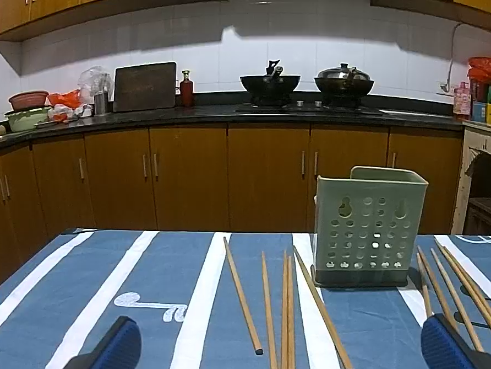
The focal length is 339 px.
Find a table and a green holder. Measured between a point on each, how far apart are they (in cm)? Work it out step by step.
Table: at (9, 307), depth ≈ 32.7 cm
Green holder: at (367, 230), depth ≈ 39.9 cm
Difference in the image plane ≈ 47.2 cm
Depth difference = 39.9 - 32.7 = 7.2 cm
Total distance = √(difference in the image plane² + depth difference²) = √(47.2² + 7.2²) = 47.7 cm
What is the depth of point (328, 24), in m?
1.798
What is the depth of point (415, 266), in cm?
48.2
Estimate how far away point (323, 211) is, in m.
0.389
